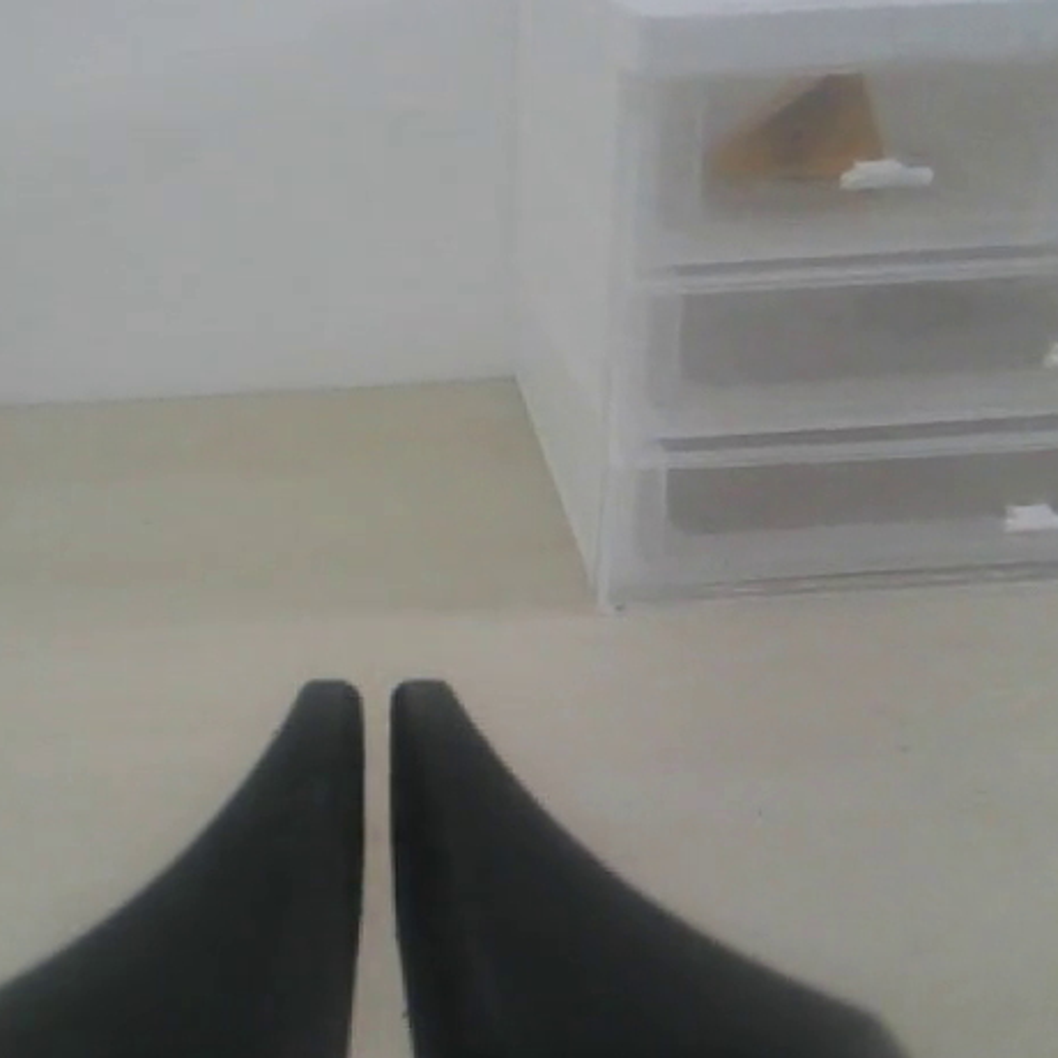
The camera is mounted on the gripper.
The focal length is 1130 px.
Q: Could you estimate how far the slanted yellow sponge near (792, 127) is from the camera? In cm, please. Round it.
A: 39cm
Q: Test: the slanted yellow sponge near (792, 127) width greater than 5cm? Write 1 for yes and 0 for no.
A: 0
